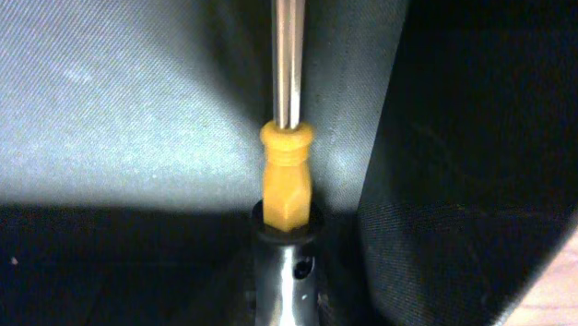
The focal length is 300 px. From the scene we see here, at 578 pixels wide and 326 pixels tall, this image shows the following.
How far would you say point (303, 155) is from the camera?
0.258 feet

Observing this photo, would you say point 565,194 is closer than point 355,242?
Yes

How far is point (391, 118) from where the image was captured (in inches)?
4.27

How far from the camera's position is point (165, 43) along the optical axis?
0.098 m

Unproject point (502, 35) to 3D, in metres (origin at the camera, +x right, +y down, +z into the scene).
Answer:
(0.044, -0.026, 0.061)

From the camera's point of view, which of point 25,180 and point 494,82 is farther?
point 25,180

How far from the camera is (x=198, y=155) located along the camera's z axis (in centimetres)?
12.0

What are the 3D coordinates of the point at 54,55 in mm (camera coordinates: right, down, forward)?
(-77, -35, 97)

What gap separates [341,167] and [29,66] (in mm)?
118

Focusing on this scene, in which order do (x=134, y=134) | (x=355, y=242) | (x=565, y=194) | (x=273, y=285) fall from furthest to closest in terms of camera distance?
(x=355, y=242)
(x=134, y=134)
(x=273, y=285)
(x=565, y=194)

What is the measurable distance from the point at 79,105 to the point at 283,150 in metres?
0.082

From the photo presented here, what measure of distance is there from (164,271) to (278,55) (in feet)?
0.396

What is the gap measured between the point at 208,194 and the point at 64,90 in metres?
0.065

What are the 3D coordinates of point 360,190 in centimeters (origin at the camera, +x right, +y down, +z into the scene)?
(3.2, 1.2, 13.5)

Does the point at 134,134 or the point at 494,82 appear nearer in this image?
the point at 494,82

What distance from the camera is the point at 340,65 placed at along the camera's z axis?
10.7 cm

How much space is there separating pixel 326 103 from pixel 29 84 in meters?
0.105

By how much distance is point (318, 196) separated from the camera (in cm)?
13.4

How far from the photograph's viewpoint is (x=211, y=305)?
0.195 feet

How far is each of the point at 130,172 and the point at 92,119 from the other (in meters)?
0.025

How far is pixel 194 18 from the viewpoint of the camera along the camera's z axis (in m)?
0.096

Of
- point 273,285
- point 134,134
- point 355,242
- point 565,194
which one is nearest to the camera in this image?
point 565,194

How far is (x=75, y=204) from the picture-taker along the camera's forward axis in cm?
12.6
